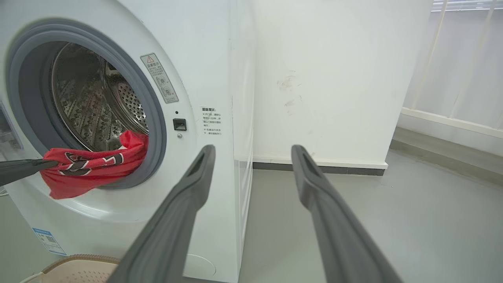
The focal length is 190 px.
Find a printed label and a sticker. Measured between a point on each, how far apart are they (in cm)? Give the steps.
Printed label: at (212, 129), depth ≈ 32.6 cm
Sticker: at (151, 61), depth ≈ 30.8 cm
Difference across the image ≈ 14.3 cm
Depth difference = 32.6 - 30.8 = 1.8 cm
Distance = √(difference across the image² + depth difference²) = √(14.3² + 1.8²) = 14.4 cm
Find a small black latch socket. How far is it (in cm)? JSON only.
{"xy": [178, 122], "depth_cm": 34.9}
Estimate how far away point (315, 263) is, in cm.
60.1
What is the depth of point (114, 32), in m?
0.293
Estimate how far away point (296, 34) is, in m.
0.793
